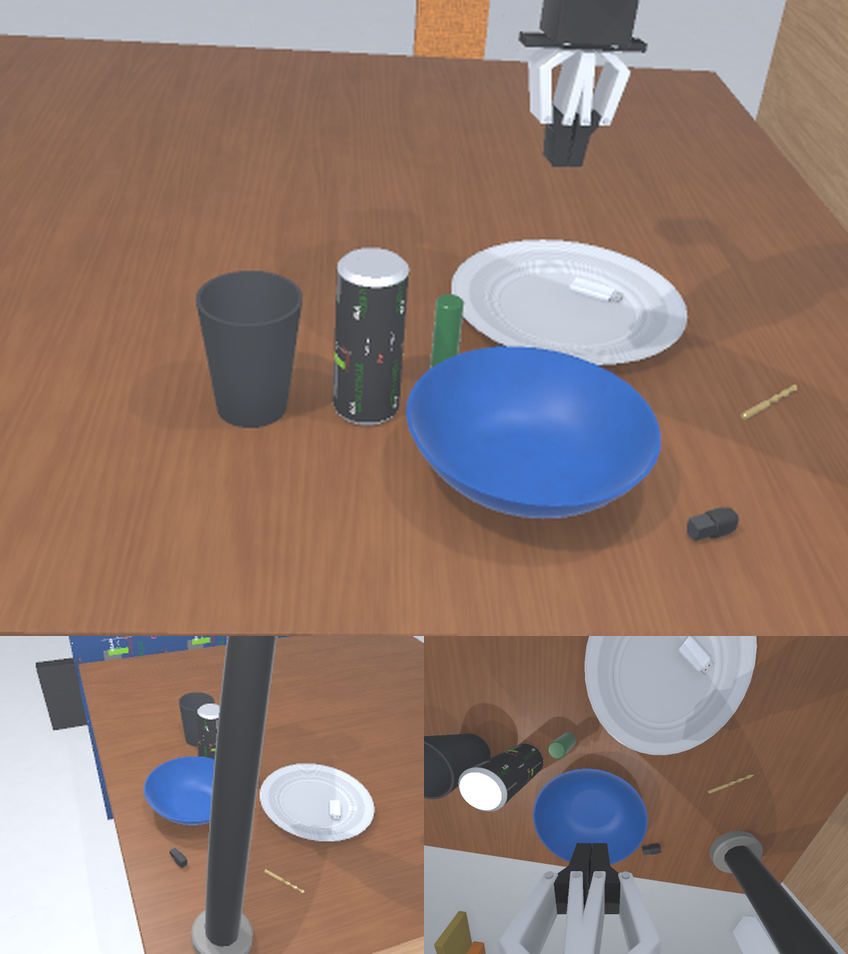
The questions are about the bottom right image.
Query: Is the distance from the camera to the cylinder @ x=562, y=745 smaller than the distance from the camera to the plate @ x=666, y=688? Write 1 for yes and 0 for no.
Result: 1
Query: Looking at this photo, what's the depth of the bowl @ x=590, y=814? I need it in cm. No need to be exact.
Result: 38 centimetres.
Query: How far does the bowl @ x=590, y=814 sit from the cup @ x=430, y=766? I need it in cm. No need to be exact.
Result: 25 centimetres.
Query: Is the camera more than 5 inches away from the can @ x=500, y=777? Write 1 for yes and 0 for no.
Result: 1
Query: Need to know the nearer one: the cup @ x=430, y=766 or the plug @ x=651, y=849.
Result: The cup.
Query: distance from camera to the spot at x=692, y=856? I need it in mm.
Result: 442 millimetres.
